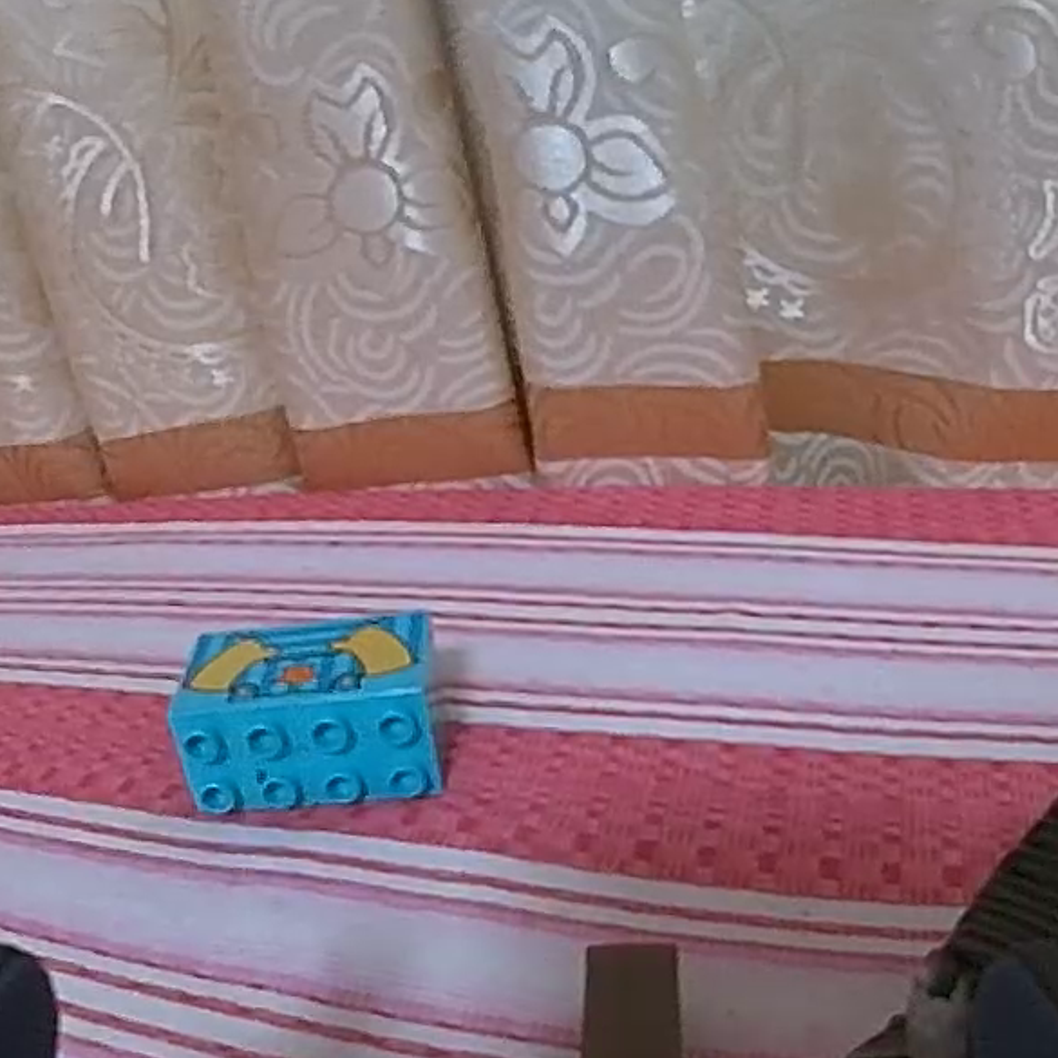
(1) If the blue brick @ x=277, y=718 were nudged toward the picture's centre line, which way would it travel, left or right?
Solution: right
(2) Of the two sideways gaps around the blue brick @ x=277, y=718, is the gap to the left border the larger one?
Solution: no
